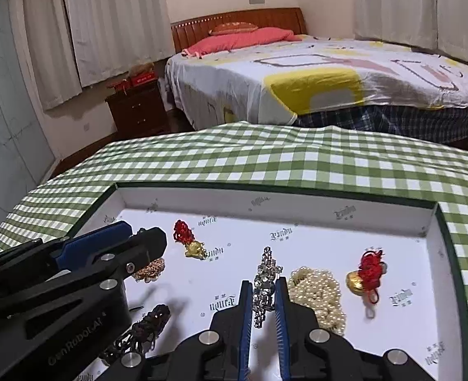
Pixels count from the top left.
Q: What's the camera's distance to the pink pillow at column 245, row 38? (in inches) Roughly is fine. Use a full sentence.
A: The depth of the pink pillow at column 245, row 38 is 69 in.
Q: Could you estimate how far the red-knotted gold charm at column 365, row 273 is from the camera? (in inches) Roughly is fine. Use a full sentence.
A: In this image, the depth of the red-knotted gold charm at column 365, row 273 is roughly 5 in.
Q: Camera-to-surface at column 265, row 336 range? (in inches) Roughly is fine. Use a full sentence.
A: The camera is separated from the surface at column 265, row 336 by 5 in.
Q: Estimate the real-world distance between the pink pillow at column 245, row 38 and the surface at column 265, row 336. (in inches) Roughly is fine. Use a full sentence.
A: From the pink pillow at column 245, row 38 to the surface at column 265, row 336 it is 82 in.
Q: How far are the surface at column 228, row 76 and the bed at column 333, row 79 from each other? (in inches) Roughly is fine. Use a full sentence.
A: The distance of the surface at column 228, row 76 from the bed at column 333, row 79 is about 10 in.
